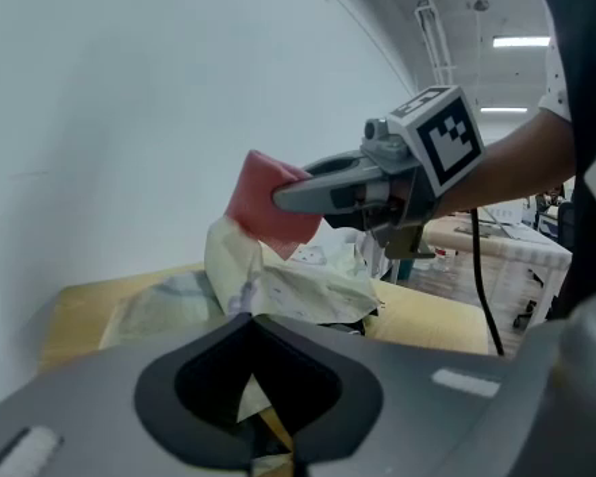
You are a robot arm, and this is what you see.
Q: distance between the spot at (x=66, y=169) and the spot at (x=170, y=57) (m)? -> 0.370 meters
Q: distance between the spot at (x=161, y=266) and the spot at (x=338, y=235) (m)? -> 0.855 meters
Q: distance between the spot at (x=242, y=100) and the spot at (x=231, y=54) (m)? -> 0.153 meters
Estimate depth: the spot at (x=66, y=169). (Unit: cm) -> 22.4 centimeters
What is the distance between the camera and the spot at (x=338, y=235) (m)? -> 1.084 meters
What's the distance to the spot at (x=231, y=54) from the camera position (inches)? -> 17.2 inches
